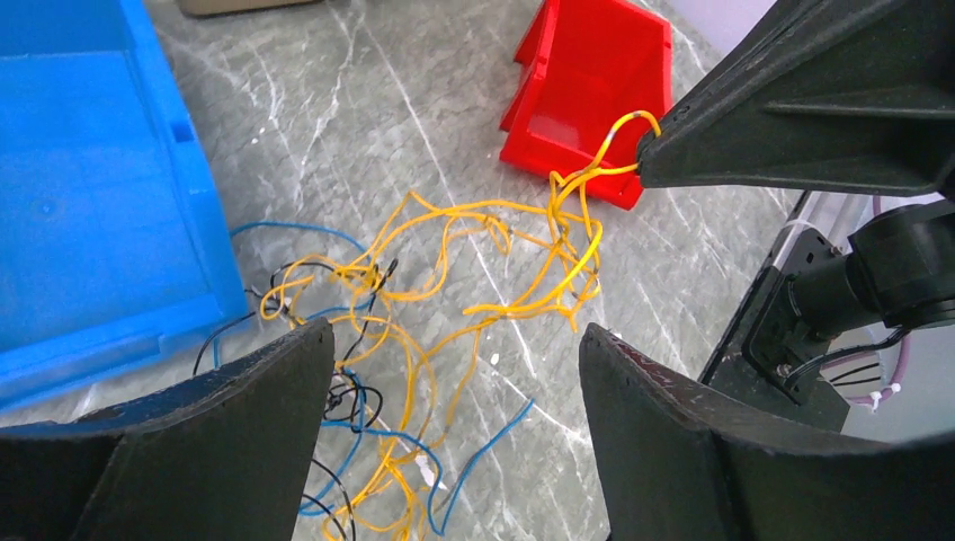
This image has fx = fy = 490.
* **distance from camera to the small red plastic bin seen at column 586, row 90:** 479 millimeters
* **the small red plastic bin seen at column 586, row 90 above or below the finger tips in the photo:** Above
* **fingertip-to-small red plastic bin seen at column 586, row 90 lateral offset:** Right: 111 millimeters
